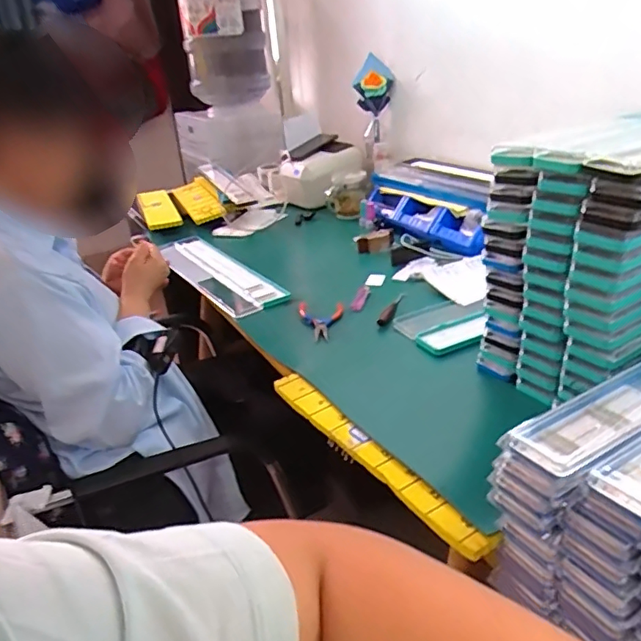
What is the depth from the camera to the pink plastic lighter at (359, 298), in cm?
93.8
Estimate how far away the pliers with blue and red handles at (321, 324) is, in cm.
88.2
